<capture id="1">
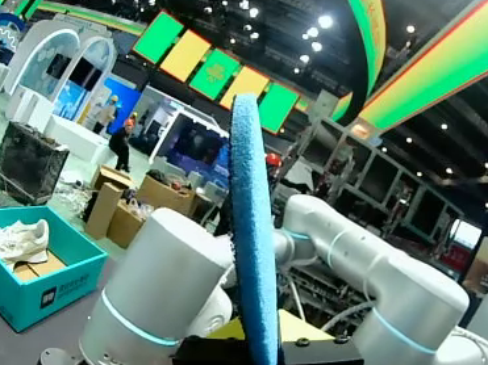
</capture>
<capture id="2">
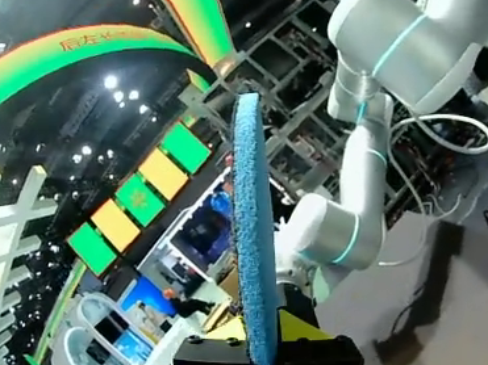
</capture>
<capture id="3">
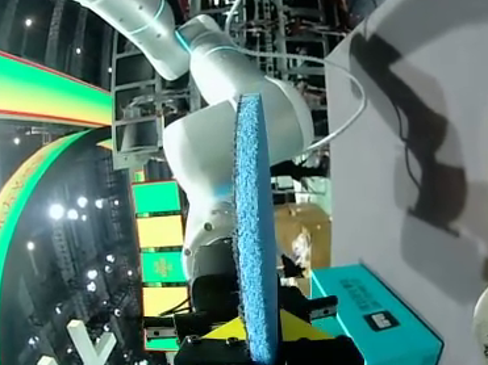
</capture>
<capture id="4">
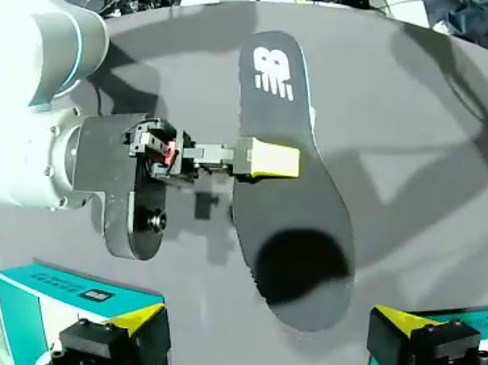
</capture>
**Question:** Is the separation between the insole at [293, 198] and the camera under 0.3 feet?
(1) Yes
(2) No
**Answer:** 2

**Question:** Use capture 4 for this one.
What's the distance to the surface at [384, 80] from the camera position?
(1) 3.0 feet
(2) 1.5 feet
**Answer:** 2

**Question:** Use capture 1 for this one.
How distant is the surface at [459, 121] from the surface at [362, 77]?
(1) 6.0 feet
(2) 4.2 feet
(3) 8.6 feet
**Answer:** 3

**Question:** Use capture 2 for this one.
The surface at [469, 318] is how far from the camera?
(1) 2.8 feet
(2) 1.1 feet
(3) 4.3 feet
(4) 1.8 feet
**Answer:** 2

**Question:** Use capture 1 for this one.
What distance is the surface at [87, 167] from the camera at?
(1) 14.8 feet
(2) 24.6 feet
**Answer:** 1

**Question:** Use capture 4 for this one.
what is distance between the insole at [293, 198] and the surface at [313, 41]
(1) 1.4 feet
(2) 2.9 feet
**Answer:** 1

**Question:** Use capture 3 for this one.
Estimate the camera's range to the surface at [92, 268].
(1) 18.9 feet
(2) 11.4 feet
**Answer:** 1

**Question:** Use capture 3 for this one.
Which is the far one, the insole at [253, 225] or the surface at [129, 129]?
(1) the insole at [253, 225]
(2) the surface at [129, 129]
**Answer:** 2

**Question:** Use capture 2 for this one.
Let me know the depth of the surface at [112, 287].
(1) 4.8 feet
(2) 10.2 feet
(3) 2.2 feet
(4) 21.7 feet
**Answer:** 4

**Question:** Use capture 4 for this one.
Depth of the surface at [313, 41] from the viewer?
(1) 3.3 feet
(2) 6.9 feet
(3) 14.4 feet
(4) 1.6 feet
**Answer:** 4

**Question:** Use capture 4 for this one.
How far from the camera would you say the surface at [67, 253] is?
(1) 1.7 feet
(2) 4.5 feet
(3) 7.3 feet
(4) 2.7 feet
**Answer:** 1

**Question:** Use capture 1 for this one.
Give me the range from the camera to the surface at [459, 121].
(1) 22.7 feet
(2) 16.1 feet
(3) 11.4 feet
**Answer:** 2

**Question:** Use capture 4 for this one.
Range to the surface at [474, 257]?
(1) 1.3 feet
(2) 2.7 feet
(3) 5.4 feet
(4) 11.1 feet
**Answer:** 1

